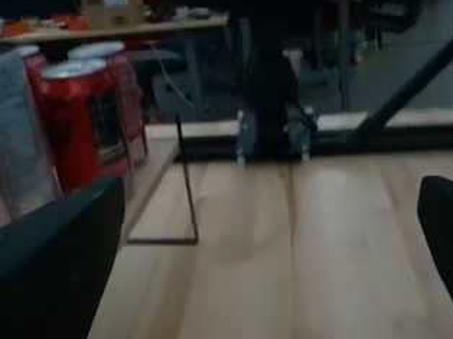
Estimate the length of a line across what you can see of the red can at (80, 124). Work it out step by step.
Real size: about 5.6 cm
Opposite edges: (50, 130), (120, 118)
Apparent size = sqrt((120 - 50)^2 + (130 - 118)^2) = 71 px
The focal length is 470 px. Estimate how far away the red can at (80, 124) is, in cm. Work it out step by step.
Distance from the camera = focal length * real size / apparent size = 470 * 5.6 / 71 = 37.1 cm
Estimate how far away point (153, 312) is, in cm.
49.0
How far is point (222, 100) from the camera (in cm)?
325.1
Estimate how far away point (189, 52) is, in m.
3.005
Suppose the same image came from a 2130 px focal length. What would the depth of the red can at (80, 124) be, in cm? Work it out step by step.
Distance from the camera = focal length * real size / apparent size = 2130 * 5.6 / 71 = 168.0 cm
